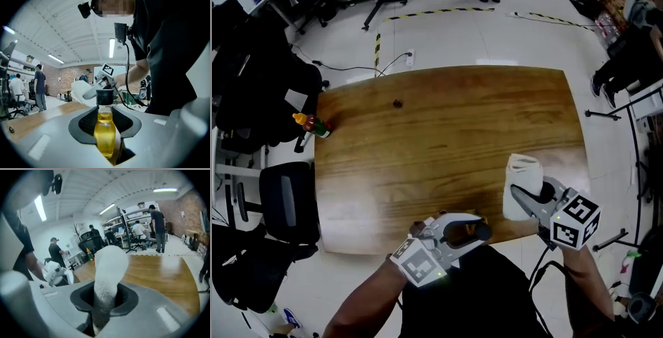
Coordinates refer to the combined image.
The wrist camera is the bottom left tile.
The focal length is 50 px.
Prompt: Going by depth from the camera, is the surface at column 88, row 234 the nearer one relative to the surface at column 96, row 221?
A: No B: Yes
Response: B

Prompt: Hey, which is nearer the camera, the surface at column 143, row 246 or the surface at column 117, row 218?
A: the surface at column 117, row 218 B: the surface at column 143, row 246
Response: B

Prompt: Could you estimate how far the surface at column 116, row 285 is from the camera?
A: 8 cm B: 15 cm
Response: A

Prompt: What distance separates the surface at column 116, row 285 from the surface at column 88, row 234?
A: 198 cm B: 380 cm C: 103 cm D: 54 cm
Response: C

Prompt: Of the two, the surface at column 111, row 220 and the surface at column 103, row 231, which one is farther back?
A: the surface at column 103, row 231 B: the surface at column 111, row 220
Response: A

